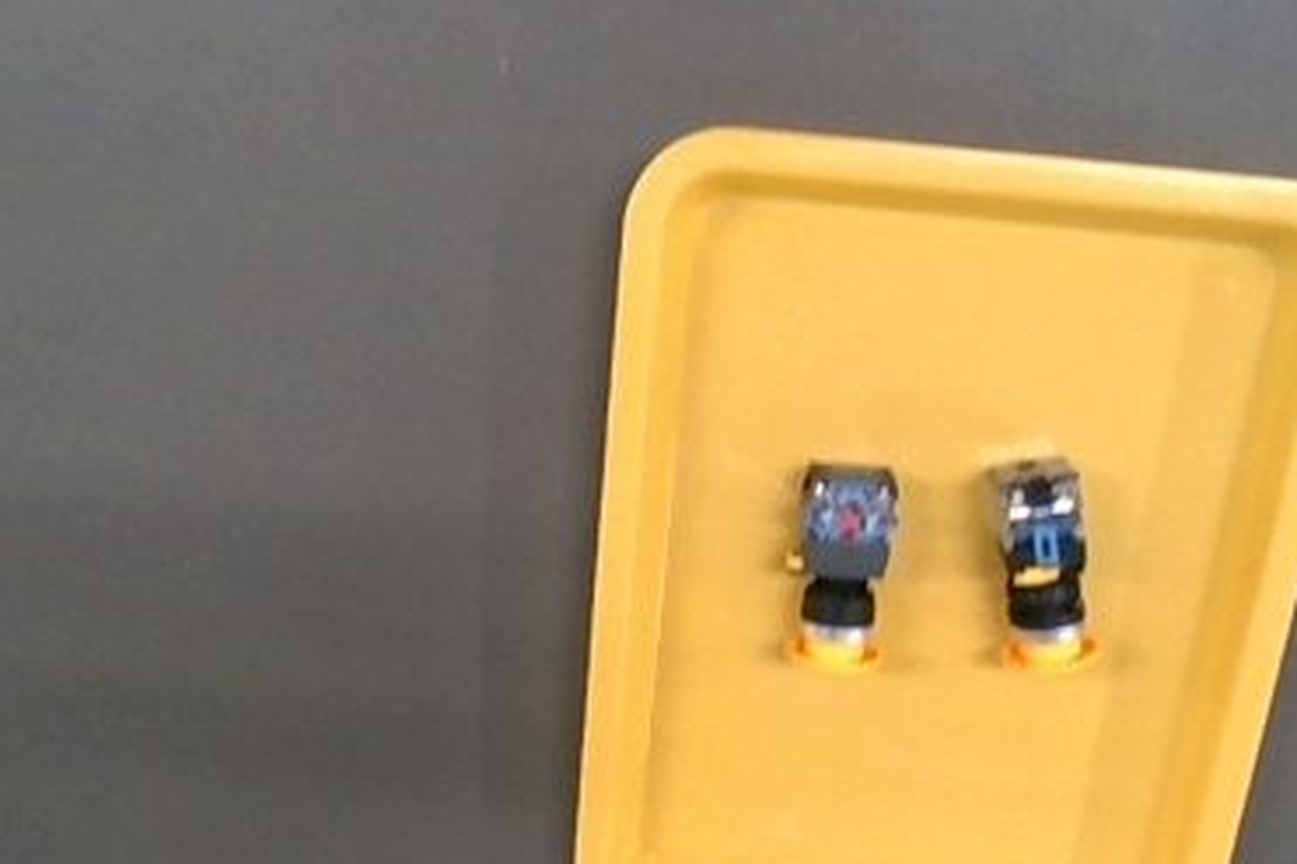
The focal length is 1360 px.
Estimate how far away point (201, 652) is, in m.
0.598
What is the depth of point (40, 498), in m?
0.583
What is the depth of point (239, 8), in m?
0.509
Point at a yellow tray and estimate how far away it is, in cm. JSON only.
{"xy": [945, 813], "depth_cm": 58.4}
